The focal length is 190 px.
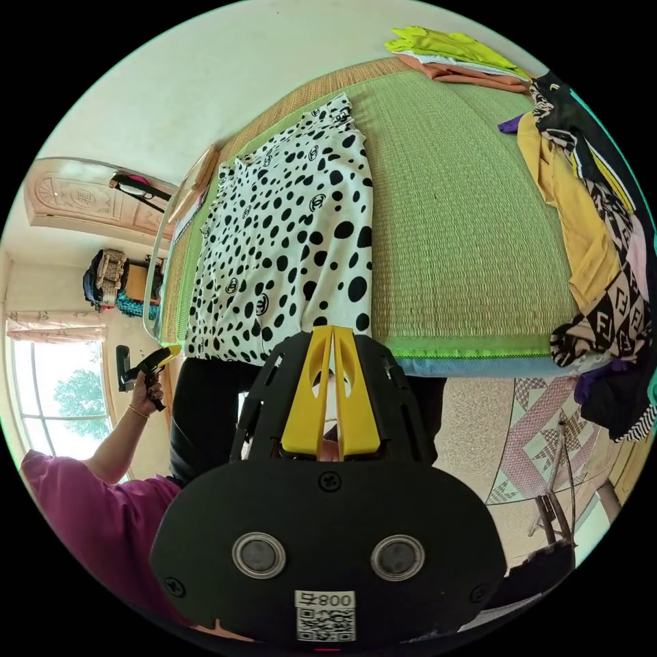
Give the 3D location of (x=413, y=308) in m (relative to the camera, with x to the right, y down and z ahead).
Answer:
(0.075, -0.022, 0.164)

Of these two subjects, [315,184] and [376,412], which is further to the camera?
[315,184]

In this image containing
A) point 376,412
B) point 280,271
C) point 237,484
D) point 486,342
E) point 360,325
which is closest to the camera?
point 237,484

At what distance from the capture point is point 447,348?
0.145 m

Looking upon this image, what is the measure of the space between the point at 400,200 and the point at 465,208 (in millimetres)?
71

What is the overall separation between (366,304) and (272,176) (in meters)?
0.342

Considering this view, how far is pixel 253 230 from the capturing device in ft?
1.001

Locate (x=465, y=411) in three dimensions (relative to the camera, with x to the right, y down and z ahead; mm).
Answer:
(431, 253, 490)

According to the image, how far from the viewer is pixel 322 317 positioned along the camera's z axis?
0.683 feet

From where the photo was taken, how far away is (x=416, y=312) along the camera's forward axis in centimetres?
16.2

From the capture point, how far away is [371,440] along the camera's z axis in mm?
60

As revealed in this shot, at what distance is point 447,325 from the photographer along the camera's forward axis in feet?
0.481

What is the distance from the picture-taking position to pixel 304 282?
214mm

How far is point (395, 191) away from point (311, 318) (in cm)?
17.8

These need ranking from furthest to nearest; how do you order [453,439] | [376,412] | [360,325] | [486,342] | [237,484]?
[453,439] > [360,325] > [486,342] > [376,412] > [237,484]

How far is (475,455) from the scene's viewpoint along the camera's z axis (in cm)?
45.4

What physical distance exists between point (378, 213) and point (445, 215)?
0.074m

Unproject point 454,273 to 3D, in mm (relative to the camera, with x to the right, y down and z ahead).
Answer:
(111, -53, 145)

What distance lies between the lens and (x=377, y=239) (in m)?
0.187

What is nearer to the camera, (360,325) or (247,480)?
(247,480)

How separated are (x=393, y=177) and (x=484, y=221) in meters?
0.119

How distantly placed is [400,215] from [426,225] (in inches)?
1.26
